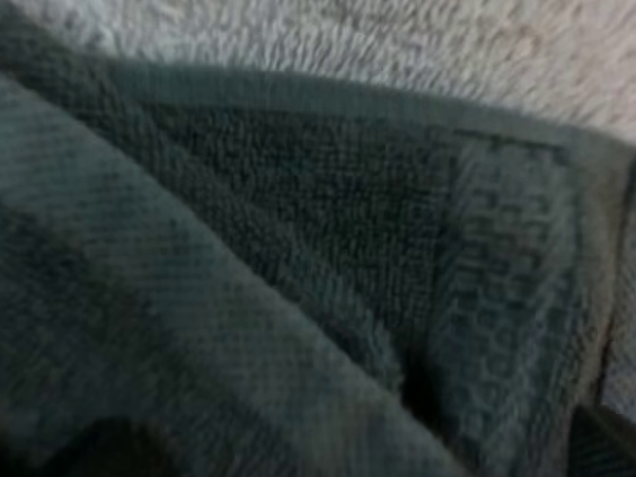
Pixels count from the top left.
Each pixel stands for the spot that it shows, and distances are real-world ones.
The distance from the point at (224, 320) to the point at (93, 210) is 1.1 in.
Measured in 3D, the distance from the point at (81, 184) to the point at (95, 390) is 1.4 in.
Straight-line distance, the point at (374, 116) to the point at (2, 361): 3.1 in.
The camera sees the point at (93, 210) at a depth of 4.5 in.
The z-distance from the camera to the point at (95, 390) is 4.5 in.
